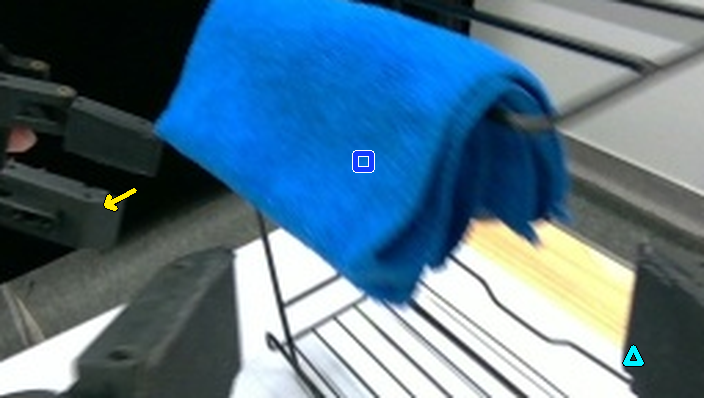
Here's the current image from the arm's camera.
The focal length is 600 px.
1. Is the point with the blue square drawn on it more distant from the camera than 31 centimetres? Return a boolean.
False
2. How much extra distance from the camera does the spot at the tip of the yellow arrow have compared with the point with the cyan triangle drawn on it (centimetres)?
About 13.1 centimetres
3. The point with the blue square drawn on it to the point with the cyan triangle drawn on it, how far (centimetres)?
About 9.1 centimetres
